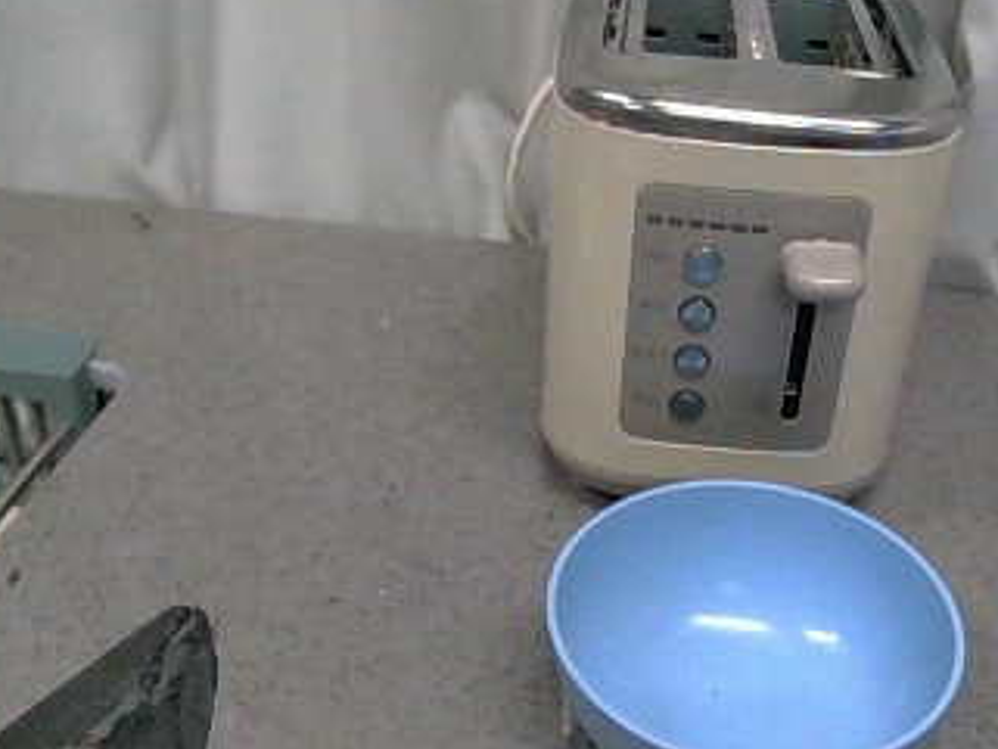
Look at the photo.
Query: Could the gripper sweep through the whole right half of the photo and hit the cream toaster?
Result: Yes
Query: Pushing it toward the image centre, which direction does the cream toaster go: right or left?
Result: Left
